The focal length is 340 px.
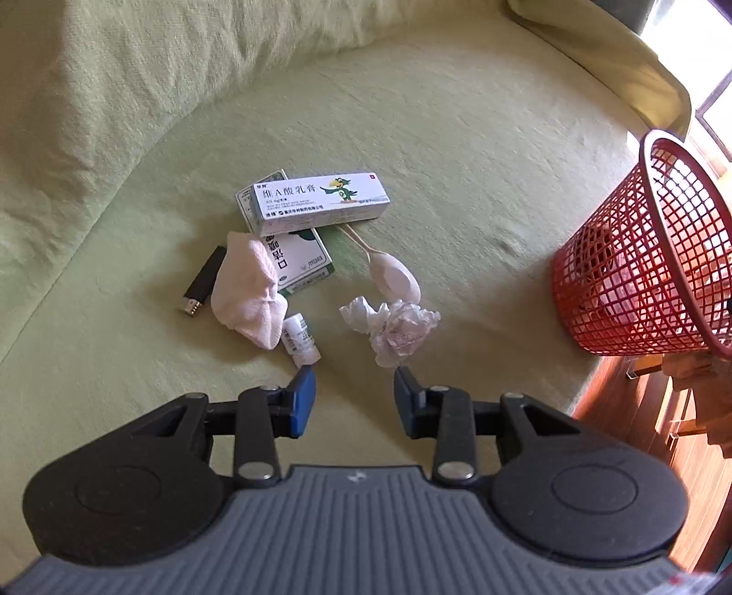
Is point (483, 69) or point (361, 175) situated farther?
point (483, 69)

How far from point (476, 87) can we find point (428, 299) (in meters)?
0.342

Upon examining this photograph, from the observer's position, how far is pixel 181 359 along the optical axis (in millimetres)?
295

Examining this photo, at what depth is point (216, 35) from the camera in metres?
0.249

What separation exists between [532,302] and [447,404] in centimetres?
28.1

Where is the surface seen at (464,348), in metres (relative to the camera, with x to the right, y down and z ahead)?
(0.101, 0.050, 0.309)

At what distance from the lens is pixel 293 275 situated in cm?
30.4

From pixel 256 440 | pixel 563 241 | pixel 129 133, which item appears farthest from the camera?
pixel 563 241

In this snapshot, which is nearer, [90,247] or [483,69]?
[90,247]

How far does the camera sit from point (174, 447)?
0.207 feet

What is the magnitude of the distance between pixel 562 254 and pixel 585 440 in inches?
12.11

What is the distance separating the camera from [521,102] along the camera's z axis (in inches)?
16.45

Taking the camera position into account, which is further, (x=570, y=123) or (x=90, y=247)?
(x=570, y=123)

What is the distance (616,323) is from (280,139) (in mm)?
400

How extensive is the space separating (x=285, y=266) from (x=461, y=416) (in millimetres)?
245

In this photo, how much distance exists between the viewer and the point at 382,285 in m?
0.307

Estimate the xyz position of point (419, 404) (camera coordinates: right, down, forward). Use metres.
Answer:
(0.019, 0.034, 0.103)

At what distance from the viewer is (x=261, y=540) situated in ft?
0.142

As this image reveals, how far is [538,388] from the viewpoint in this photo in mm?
300

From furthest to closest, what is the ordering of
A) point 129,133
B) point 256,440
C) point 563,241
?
point 563,241 → point 129,133 → point 256,440

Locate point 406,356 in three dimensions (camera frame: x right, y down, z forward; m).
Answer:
(0.042, 0.053, 0.291)

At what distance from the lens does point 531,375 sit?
30.4cm

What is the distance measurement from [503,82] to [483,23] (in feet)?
0.734
